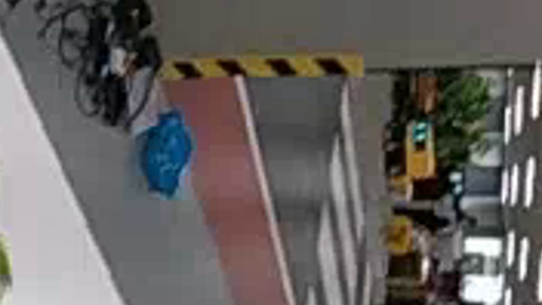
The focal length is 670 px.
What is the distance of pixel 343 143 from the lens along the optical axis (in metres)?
7.35

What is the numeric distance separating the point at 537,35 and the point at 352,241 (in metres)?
5.92

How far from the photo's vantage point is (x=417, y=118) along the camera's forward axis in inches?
412.28

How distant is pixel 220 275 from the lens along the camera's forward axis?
3.37 metres

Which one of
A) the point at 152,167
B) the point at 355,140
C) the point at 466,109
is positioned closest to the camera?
the point at 152,167

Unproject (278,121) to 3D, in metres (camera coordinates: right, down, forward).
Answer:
(0.037, -0.214, 4.550)

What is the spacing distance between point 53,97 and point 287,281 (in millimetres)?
3229

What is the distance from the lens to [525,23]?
220.0 cm

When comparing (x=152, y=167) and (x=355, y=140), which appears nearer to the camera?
(x=152, y=167)

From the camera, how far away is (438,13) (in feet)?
7.31

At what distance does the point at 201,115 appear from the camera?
3.21 m

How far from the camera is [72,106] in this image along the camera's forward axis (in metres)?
2.00

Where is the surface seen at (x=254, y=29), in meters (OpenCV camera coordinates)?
(-0.066, -0.443, 2.382)

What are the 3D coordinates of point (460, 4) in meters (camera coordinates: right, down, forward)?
(0.595, -0.476, 2.197)

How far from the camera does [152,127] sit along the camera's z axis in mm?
2537

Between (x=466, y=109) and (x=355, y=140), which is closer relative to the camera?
(x=355, y=140)

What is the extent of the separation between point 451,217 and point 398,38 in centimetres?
1002.6

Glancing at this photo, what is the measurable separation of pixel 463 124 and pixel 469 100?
43.2cm

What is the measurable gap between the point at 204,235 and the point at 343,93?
4.36 meters

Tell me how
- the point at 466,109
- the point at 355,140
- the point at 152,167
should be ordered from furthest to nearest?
the point at 466,109 → the point at 355,140 → the point at 152,167

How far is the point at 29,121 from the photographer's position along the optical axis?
23.78 inches

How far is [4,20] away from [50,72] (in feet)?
0.81
